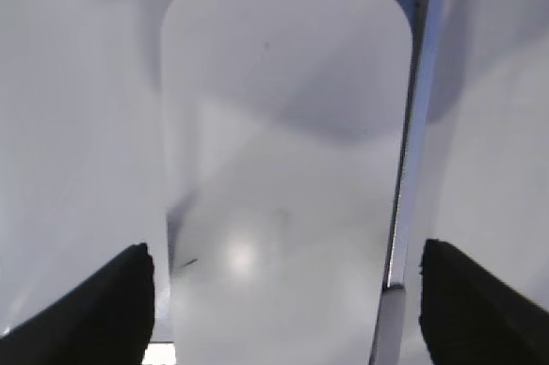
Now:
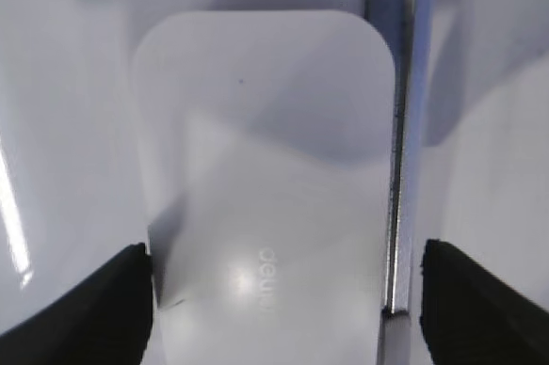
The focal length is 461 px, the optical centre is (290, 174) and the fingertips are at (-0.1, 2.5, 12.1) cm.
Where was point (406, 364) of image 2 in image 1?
[398, 341]
